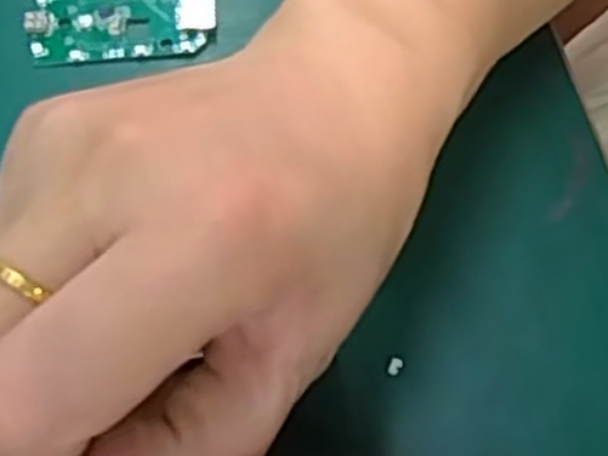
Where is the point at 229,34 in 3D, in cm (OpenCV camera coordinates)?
(-2.6, -7.0, 33.2)

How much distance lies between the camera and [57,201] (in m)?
0.150

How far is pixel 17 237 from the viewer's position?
151mm

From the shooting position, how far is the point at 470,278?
30.0cm

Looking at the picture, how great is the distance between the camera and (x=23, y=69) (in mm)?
326

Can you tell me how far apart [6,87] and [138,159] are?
7.63 inches

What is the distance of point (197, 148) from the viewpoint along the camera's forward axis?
0.500 ft

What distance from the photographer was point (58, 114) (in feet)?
0.536

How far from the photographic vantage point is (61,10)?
1.100 ft

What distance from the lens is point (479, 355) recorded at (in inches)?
11.48

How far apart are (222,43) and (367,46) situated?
142 millimetres

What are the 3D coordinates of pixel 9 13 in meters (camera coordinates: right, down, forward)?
(-0.103, -0.076, 0.334)

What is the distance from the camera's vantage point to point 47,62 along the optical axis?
0.328 meters

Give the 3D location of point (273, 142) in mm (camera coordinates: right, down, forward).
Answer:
(-5, -15, 160)
